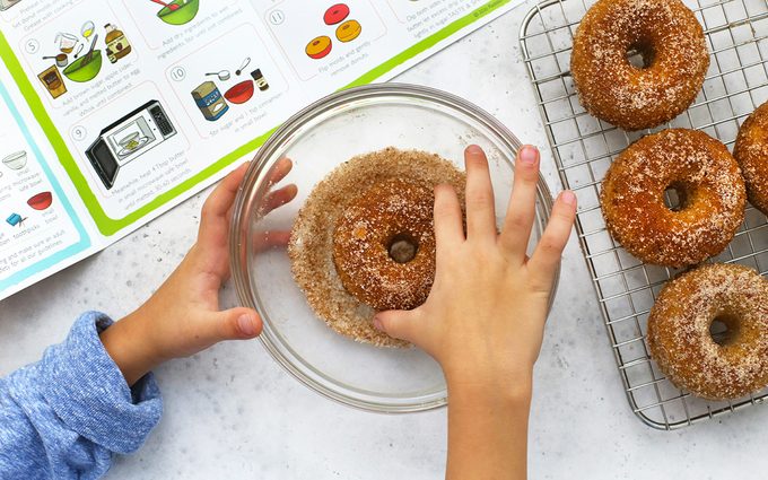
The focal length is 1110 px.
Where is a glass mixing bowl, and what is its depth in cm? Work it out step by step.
Location: (316, 160)
Opposite edges: (307, 384), (400, 86)
Size in the image = √((400 - 307)² + (384 - 86)²) = 312 px
Real size ≈ 17.8 cm
Distance from the camera = focal length × real size / size in the image = 1110 × 17.8 / 312 = 63.3 cm
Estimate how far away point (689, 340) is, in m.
0.61
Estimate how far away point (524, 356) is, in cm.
57.3
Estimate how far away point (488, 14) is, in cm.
66.1
